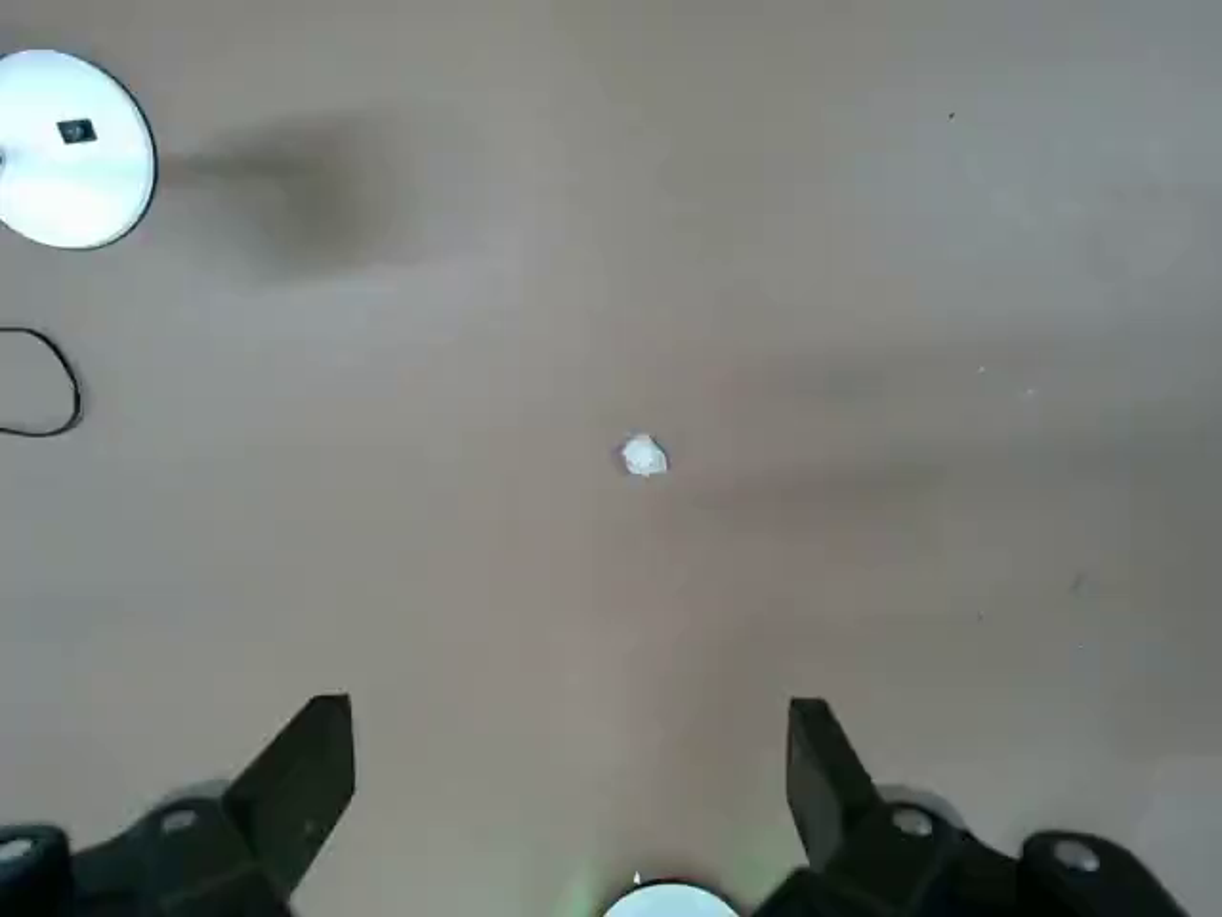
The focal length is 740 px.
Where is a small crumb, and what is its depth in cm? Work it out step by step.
Location: (646, 455)
Opposite edges: (626, 442), (659, 475)
Size in the image = sqrt((659 - 626)**2 + (475 - 442)**2) = 47 px
True size ~ 3.7 cm
Distance from the camera = focal length * true size / size in the image = 740 * 3.7 / 47 = 58.3 cm
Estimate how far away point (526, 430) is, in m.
0.602
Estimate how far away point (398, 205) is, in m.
0.567
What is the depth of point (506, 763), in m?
0.671
